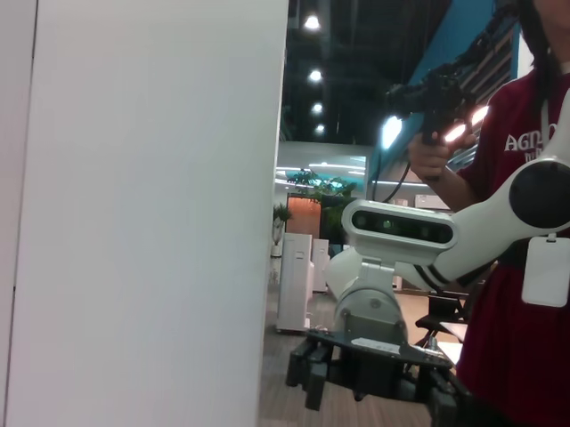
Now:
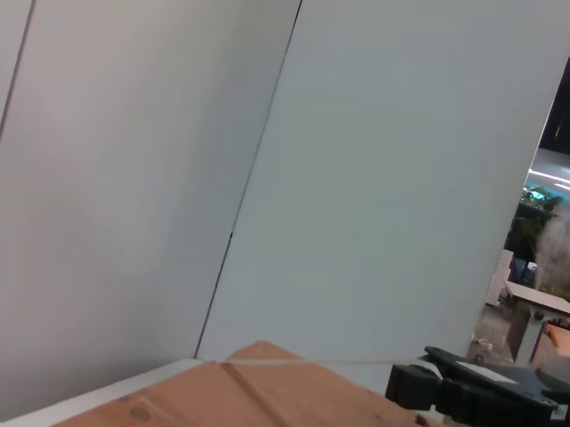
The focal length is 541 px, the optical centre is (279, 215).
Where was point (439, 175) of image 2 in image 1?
[203, 204]
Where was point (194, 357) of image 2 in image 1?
out of view
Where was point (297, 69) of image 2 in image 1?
[45, 127]
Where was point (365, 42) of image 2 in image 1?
[106, 93]
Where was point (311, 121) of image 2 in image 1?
[71, 175]
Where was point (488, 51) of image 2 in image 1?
[217, 88]
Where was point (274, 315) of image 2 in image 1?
[78, 376]
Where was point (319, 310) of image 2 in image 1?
[122, 357]
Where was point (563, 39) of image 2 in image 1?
[274, 70]
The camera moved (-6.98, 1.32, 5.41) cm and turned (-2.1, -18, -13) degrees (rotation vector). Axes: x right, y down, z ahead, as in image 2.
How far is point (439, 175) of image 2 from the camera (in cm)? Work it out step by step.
Same point in image 1: (203, 204)
Lens distortion: small
With the camera's turn undone = (203, 204) rotated by (2.1, 18, 13) degrees = (380, 187)
Parallax in x = 380 − 439 = -59 px
Pixels from centre = 380 − 279 = 101 px
Depth = (focal length × move right − pixels from centre × move ahead) ÷ parallax = (541 × (-6.98) − 101 × 5.41) ÷ (-59) = (-3776.18 − 546.41) ÷ (-59) = -4322.59 ÷ (-59) = 73.3 cm
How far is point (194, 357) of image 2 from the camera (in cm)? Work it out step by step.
Same point in image 1: out of view, so can't triangulate
Estimated depth ≈ 92.6 cm
